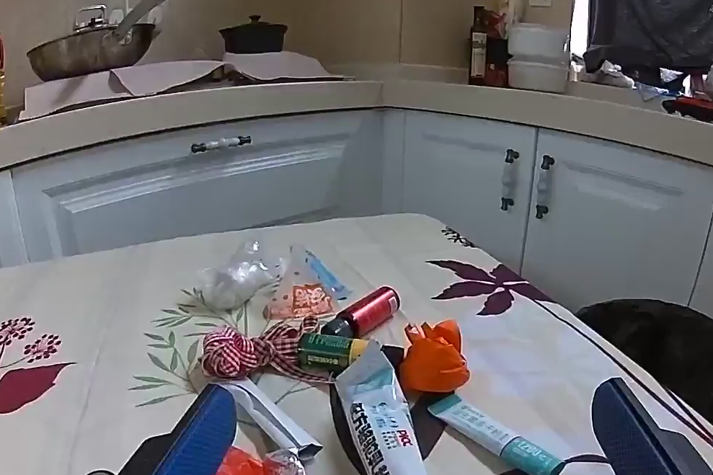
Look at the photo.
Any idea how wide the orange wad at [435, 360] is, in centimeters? 3.8 cm
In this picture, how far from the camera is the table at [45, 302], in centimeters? 33.9 cm
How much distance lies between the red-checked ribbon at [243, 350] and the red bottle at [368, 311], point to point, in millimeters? 102 mm
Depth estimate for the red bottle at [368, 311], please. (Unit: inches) 13.0 in
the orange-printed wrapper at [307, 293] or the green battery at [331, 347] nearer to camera the green battery
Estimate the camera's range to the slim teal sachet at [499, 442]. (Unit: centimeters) 22.3 cm
